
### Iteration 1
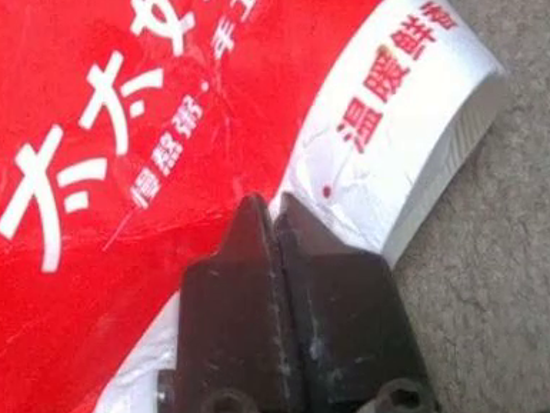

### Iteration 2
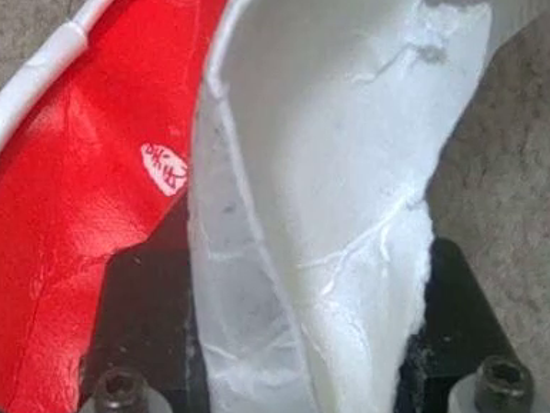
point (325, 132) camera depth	0.104 meters
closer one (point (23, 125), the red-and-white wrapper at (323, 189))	the red-and-white wrapper at (323, 189)
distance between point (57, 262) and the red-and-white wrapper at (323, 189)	0.059 meters
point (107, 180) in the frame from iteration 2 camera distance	0.139 meters
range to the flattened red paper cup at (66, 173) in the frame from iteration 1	0.157 meters
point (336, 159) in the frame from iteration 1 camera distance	0.153 meters
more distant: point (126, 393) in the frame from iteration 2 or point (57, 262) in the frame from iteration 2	point (57, 262) in the frame from iteration 2
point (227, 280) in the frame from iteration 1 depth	0.118 meters
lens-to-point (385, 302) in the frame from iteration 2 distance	0.102 meters
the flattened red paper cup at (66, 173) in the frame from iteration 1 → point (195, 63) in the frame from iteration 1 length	0.035 meters
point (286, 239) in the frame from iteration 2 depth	0.102 meters
